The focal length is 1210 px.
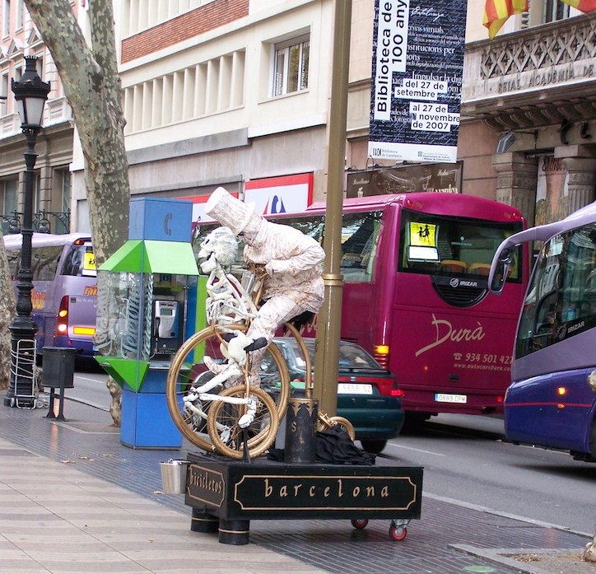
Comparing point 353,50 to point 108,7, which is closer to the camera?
point 108,7

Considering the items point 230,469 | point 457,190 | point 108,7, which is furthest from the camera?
point 457,190

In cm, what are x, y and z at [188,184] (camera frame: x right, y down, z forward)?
(-353, -333, 3925)

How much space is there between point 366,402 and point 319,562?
787cm

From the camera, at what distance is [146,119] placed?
43656 mm

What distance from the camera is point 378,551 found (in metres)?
8.11

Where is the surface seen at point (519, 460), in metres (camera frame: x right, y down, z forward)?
(2.93, 2.30, 16.06)

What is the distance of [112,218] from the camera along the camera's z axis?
15.6m

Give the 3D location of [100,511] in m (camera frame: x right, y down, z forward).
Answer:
(-1.46, 1.66, 8.97)

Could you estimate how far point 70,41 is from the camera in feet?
49.7

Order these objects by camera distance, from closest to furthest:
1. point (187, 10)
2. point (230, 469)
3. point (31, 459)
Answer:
point (230, 469), point (31, 459), point (187, 10)

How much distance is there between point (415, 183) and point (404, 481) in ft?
64.7

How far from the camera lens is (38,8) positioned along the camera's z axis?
1523 centimetres

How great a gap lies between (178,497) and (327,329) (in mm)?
1878

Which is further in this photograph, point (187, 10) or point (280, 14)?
point (187, 10)

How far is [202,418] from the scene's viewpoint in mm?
8625

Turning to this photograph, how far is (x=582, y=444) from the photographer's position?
1348 cm

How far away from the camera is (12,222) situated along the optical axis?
52531 mm

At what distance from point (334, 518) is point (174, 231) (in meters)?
6.27

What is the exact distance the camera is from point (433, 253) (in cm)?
1848

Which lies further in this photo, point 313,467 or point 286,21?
point 286,21

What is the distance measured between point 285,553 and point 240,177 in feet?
94.4

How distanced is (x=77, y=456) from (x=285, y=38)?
77.9 ft
